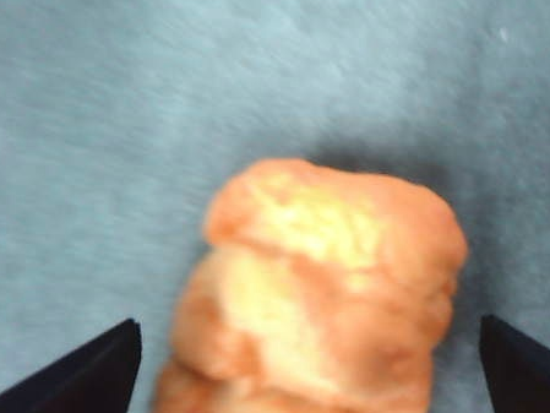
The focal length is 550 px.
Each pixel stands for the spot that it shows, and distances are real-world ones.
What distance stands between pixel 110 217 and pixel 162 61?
45mm

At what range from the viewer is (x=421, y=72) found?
145 millimetres

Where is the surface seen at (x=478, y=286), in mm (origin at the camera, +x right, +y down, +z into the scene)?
(51, 20, 136)

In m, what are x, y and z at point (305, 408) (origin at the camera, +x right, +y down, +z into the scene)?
(0.005, 0.036, 0.098)

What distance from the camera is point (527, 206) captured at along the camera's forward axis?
0.449 feet

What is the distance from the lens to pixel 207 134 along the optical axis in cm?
15.2

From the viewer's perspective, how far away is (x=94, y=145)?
0.511 feet

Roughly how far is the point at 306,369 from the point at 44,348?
0.277 ft

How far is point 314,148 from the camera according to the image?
14.7 centimetres

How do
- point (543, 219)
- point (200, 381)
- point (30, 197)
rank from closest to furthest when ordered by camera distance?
1. point (200, 381)
2. point (543, 219)
3. point (30, 197)

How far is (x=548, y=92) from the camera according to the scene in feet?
0.46

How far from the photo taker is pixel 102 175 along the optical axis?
0.15 metres

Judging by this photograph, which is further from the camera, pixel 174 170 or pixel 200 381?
pixel 174 170

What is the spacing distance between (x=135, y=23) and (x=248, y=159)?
51 mm

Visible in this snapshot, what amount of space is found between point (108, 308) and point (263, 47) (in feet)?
0.27

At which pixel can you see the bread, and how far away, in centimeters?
[312, 341], 9.8 centimeters

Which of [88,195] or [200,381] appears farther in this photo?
[88,195]

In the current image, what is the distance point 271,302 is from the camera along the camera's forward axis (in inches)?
3.99
